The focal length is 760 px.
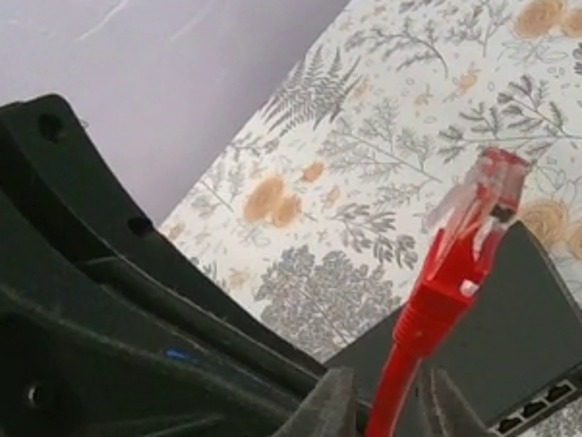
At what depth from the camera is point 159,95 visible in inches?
30.03

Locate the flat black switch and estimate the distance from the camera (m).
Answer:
(519, 329), 0.366 m

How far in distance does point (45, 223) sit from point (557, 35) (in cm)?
41.3

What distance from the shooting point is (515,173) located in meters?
0.108

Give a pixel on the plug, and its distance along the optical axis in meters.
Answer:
(474, 223), 0.109 meters

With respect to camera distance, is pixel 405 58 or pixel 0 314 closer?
pixel 0 314

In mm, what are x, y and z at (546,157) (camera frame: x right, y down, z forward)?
(155, -37, 452)

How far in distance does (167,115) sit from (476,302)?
1.501 ft

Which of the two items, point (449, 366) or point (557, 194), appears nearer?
point (449, 366)

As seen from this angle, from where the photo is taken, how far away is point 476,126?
51.3 cm

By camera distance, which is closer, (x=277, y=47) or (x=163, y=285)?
(x=163, y=285)

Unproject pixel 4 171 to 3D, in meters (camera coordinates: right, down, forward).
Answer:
(-0.067, -0.011, 0.191)

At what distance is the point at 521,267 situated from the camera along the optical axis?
1.269 feet

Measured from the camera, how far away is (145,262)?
189 mm

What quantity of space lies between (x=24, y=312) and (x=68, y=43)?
0.595 metres

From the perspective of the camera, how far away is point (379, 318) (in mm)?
478

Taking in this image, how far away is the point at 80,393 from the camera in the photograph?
180 mm

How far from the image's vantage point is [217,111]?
78.8 cm

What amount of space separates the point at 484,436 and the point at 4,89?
0.686m
